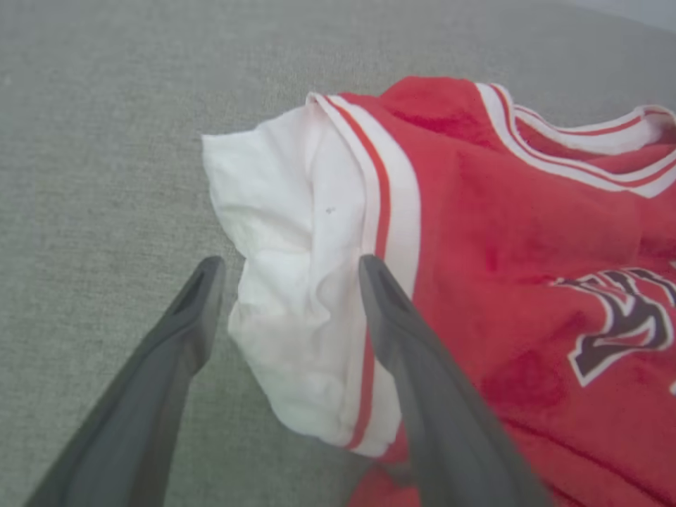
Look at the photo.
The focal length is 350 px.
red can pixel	Not visible.
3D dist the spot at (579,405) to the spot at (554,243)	60 millimetres.
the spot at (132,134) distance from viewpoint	158 millimetres.
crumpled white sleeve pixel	(284,232)
